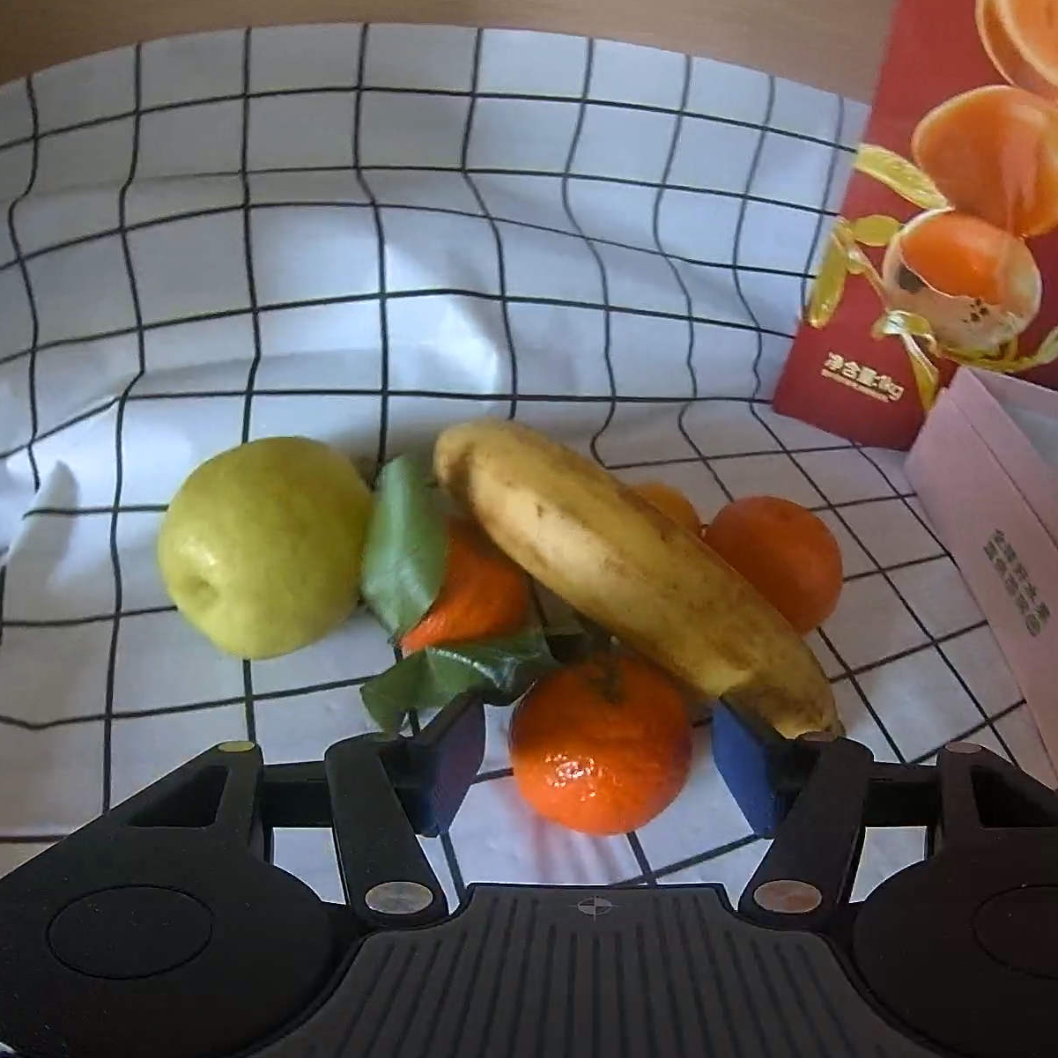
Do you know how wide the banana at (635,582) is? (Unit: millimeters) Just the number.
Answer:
31
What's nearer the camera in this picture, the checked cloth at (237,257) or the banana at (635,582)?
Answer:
banana
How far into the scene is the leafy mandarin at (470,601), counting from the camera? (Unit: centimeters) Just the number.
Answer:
16.6
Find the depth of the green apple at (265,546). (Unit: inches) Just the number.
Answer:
5.8
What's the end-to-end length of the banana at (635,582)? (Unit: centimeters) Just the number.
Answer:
13.4
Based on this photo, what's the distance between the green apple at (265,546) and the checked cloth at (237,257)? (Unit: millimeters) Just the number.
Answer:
118
